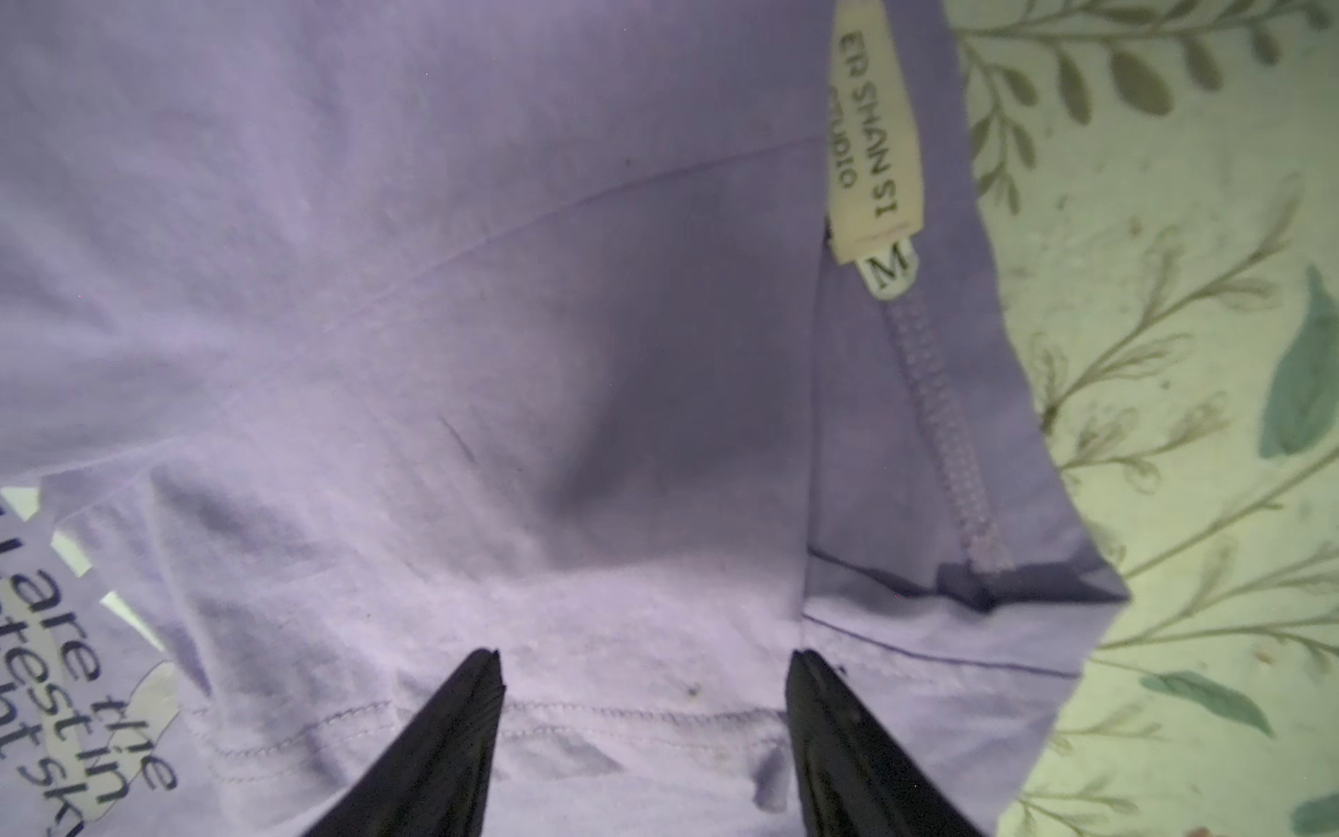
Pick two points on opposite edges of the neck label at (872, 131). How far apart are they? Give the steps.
Actual span ≈ 1.4 cm
Endpoints: (828, 131), (915, 131)
Span in the image = 915 − 828 = 87 px
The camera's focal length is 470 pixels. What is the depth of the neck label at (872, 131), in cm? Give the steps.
Depth = focal length × actual span ÷ span in the image = 470 × 1.4 ÷ 87 = 7.6 cm
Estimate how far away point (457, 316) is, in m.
0.094
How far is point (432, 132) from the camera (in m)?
0.085
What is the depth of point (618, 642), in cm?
11.1
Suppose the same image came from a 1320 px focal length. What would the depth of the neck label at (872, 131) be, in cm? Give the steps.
Depth = focal length × actual span ÷ span in the image = 1320 × 1.4 ÷ 87 = 21.2 cm
